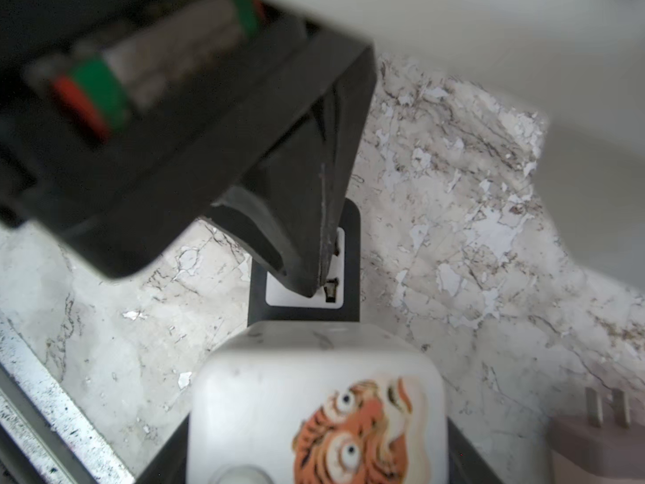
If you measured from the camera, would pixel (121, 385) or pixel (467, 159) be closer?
pixel (121, 385)
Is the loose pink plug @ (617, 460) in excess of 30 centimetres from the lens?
no
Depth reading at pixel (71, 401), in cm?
14.6
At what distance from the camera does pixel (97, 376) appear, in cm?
14.9
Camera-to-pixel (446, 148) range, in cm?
17.8
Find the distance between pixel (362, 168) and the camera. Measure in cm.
17.4
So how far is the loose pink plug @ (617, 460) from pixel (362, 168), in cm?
17.0
